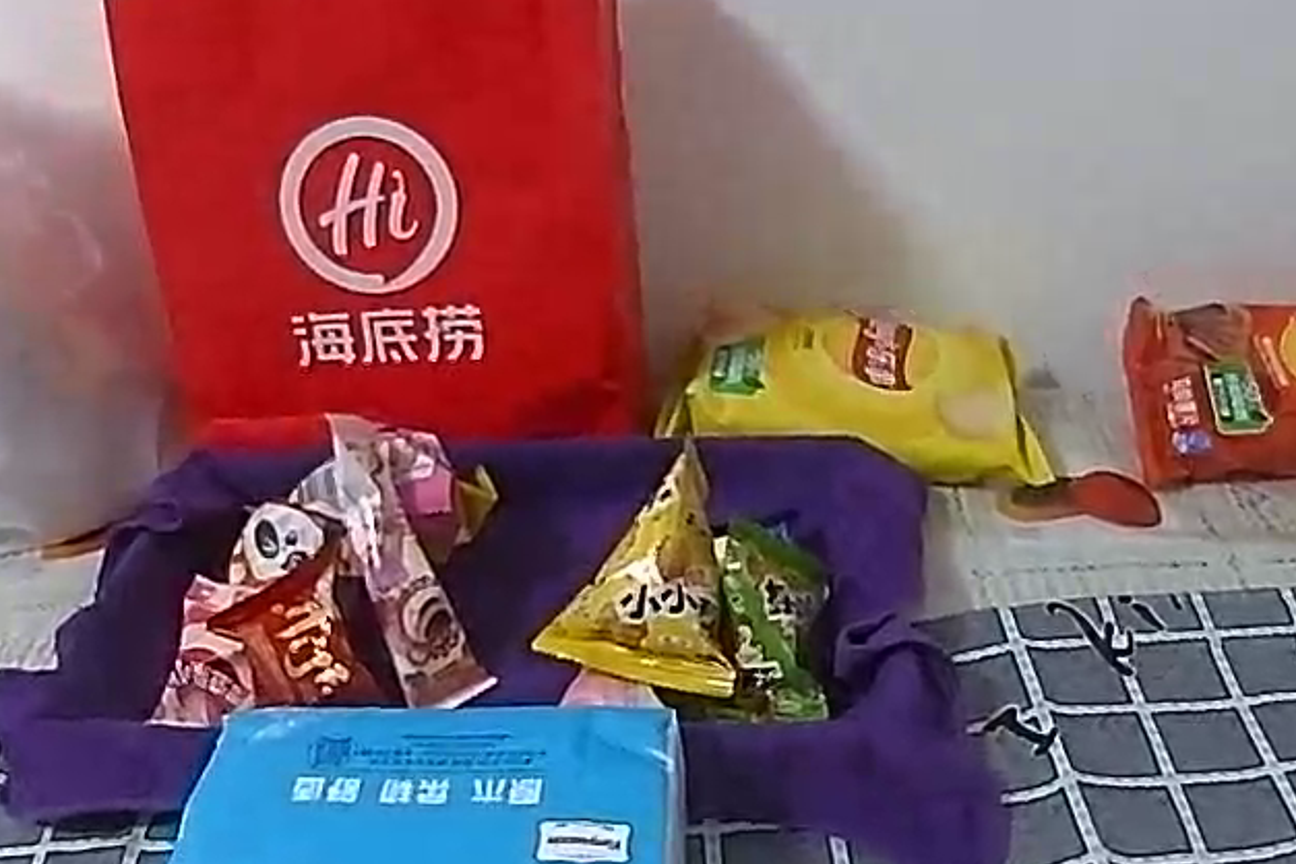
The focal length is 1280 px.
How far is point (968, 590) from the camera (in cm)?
54.6
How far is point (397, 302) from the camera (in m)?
0.549
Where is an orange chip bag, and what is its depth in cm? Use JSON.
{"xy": [1230, 387], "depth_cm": 62.8}
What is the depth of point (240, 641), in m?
0.429
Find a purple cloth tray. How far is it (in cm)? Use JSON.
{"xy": [885, 769], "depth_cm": 41.8}
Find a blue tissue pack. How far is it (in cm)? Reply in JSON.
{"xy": [404, 862], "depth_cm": 34.4}
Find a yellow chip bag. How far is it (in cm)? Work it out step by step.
Position in the image: (933, 395)
Endpoints: (692, 369), (1022, 415)
Apparent size = sqrt((1022 - 692)^2 + (415 - 369)^2) = 333 px
True size: about 16.3 cm
Depth = focal length * true size / apparent size = 1280 * 16.3 / 333 = 62.7 cm
